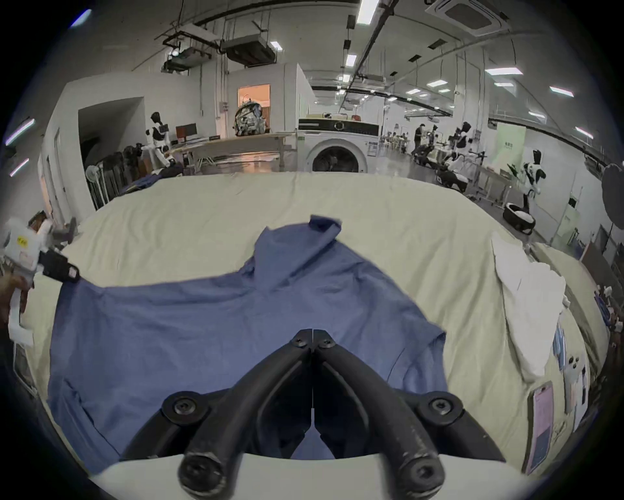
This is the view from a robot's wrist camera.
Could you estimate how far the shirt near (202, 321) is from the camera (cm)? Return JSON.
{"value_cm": 20.6}
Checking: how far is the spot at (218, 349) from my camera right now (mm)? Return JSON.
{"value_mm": 179}
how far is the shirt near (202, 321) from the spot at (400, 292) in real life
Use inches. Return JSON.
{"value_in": 10.9}
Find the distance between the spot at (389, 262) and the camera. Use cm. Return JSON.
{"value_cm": 30.3}
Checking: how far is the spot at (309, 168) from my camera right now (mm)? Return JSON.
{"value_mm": 1309}
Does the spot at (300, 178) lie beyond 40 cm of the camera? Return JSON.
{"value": true}
